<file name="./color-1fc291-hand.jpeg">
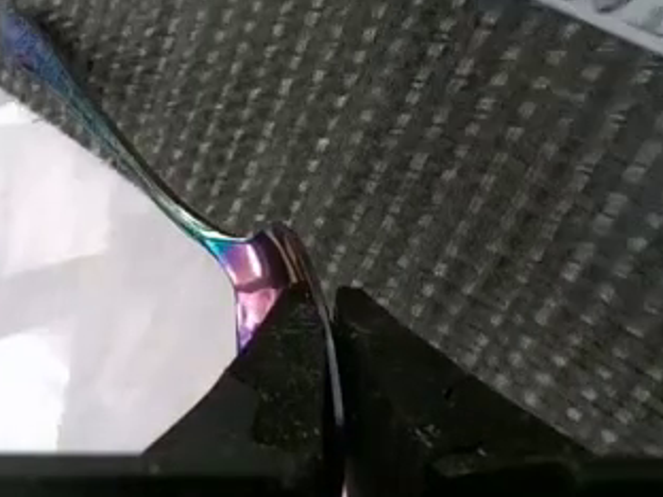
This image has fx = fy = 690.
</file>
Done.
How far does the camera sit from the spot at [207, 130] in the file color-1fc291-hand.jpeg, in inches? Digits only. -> 6.8
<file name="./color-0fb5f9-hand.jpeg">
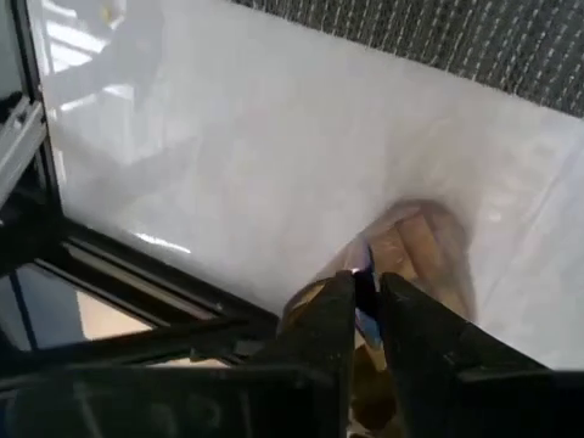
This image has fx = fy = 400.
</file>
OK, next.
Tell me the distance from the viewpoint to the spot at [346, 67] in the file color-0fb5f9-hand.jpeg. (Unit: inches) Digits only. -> 9.0
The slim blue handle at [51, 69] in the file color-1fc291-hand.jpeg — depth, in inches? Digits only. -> 7.7
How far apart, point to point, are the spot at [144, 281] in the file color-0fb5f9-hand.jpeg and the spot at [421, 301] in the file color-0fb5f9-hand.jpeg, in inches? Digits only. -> 14.0
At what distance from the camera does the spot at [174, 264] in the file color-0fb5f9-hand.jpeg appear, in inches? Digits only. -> 15.2
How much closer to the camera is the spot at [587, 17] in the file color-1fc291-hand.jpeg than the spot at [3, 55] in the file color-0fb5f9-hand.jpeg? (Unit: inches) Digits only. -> 8.4
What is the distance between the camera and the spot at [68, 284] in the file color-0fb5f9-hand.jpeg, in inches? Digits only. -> 17.5
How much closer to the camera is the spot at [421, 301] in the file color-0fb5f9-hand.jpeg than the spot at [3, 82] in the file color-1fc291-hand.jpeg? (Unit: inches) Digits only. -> 5.1
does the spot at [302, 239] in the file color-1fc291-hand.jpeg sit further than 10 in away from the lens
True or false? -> False.
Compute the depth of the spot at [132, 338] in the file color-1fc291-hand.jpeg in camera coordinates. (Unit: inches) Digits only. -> 8.0
